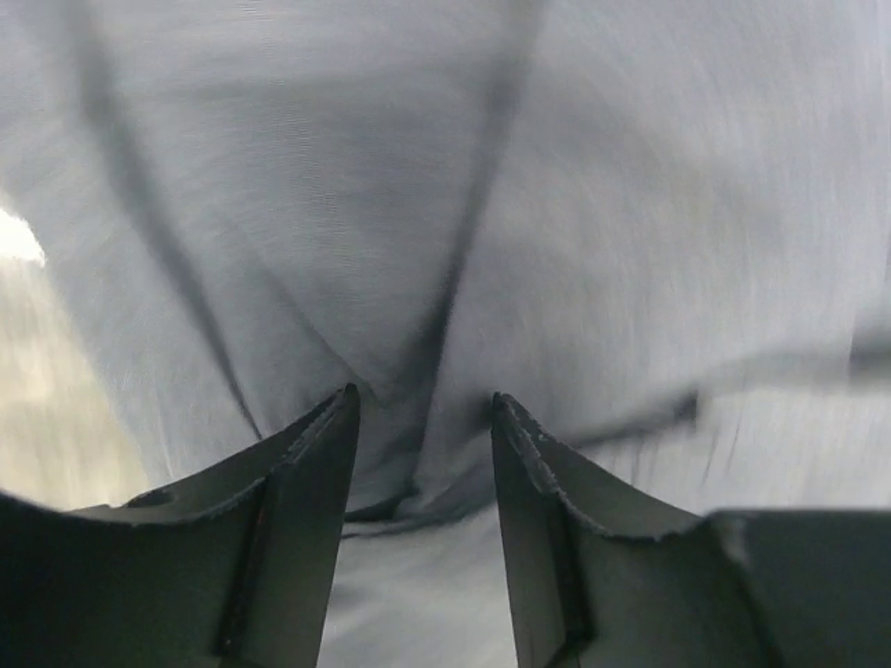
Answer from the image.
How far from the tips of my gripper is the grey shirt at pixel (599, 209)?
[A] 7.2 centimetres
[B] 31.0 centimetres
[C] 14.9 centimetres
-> A
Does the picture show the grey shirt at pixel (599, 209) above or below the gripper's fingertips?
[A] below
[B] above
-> B
